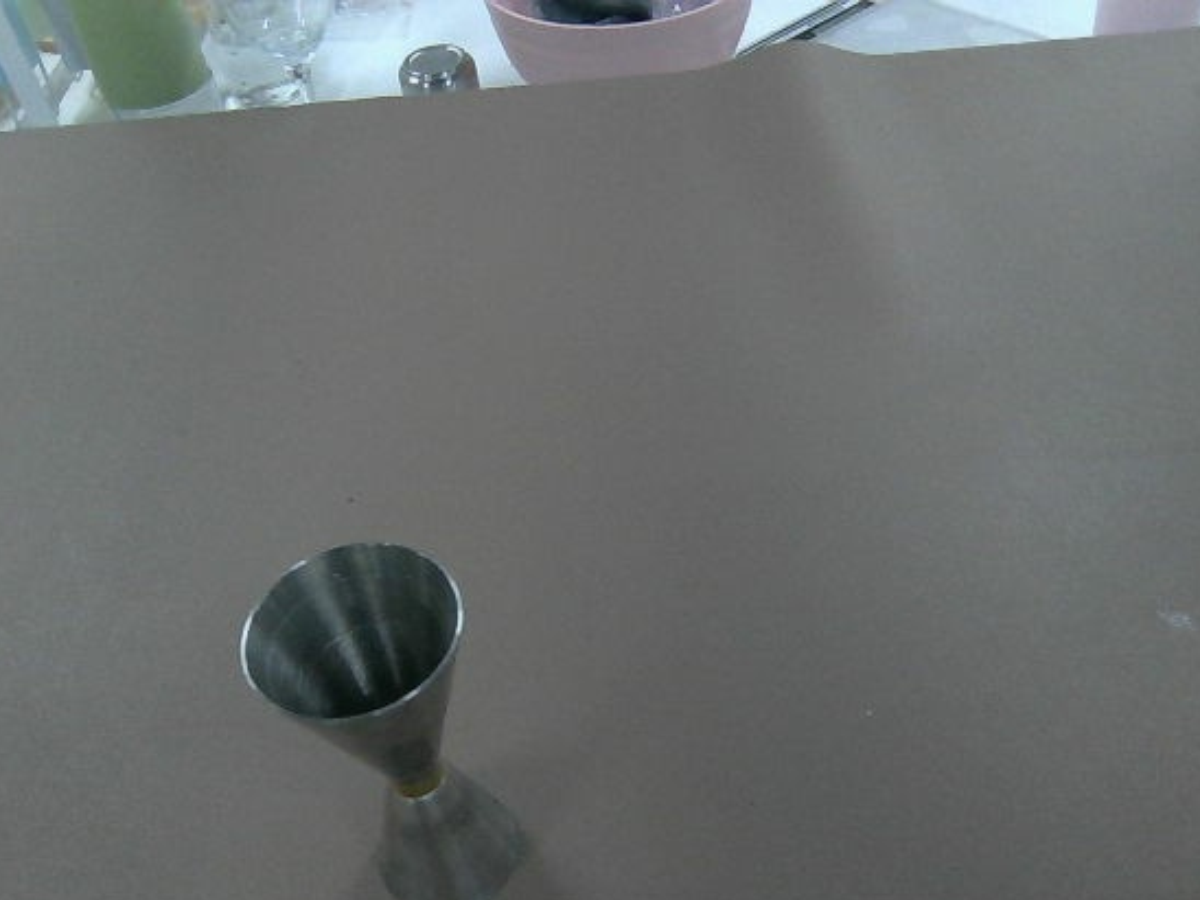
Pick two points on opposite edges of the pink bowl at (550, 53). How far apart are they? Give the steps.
Physical size ≈ 16.1 cm
Opposite edges: (502, 41), (739, 41)
Apparent size = 739 - 502 = 237 px
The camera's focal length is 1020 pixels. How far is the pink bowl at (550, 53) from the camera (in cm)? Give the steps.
Distance = focal length · physical size / apparent size = 1020 · 16.1 / 237 = 69.3 cm
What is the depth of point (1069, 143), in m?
0.509
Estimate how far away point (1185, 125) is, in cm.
50.8
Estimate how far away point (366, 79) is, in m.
0.822
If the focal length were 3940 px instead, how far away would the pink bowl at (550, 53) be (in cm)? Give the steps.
Distance = focal length · physical size / apparent size = 3940 · 16.1 / 237 = 267.7 cm
